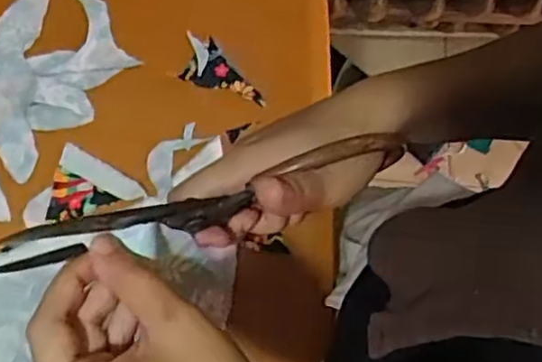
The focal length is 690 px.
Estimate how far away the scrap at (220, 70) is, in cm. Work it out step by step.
Edge pixels: (179, 74), (265, 101)
True size ≈ 8.4 cm
Size in pixels = √((265 - 179)² + (101 - 74)²) = 90 px
Depth = focal length × true size / size in pixels = 690 × 8.4 / 90 = 64.4 cm
